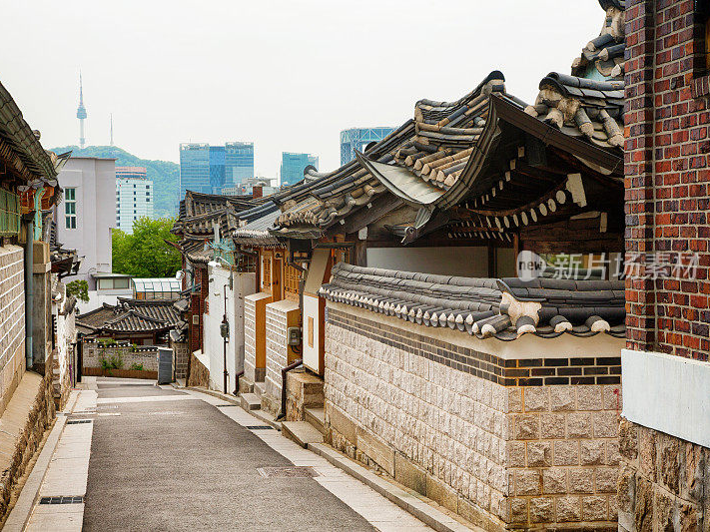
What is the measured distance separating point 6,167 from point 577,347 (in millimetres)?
8839

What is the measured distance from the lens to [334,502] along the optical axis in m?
12.0

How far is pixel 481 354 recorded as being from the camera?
9312mm

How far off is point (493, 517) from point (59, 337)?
73.0 feet

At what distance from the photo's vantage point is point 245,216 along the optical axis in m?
29.9

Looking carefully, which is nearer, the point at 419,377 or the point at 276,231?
the point at 419,377

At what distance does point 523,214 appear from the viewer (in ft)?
34.2

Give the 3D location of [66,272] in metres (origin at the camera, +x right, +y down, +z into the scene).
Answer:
(-10.76, 0.26, 30.16)

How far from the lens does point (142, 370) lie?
52.1 meters

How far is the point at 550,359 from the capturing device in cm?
877

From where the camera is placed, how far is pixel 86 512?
11324 mm

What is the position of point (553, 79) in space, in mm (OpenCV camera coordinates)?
(1830, -1720, 7543)

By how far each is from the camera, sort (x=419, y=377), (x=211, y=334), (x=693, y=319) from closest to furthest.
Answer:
(x=693, y=319), (x=419, y=377), (x=211, y=334)

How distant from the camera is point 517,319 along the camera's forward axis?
8583 millimetres

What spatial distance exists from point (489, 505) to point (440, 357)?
6.93ft

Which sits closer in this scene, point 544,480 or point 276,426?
point 544,480

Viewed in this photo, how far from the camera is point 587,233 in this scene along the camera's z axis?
10.4 metres

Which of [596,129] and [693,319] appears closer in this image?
[693,319]

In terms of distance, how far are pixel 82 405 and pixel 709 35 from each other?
26.7 meters

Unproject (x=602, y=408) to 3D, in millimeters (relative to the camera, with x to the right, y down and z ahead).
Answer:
(2699, 1557, 8939)

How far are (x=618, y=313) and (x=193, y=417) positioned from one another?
17.2 metres

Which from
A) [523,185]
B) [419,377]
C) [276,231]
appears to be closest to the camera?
[523,185]

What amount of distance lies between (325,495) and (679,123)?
843cm
